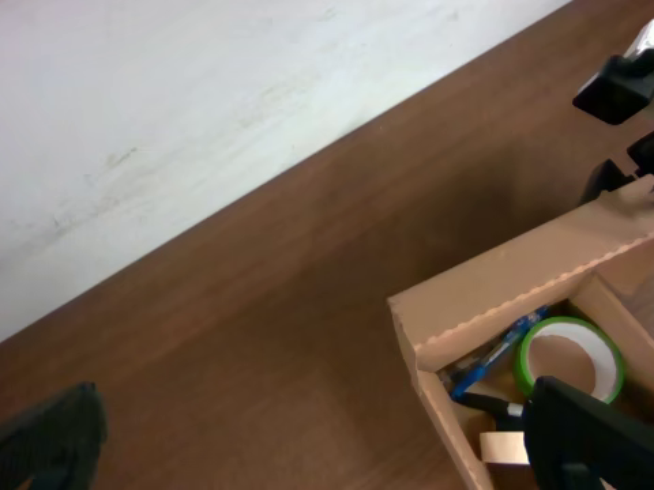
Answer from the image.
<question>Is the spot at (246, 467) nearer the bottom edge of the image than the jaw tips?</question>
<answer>Yes.</answer>
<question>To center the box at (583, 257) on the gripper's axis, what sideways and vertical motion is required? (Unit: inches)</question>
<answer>Go 7.8 in right and 3.1 in down.</answer>
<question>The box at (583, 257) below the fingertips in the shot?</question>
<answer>No.</answer>
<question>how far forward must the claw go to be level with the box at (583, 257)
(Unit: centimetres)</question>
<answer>Roughly 21.9 cm.</answer>
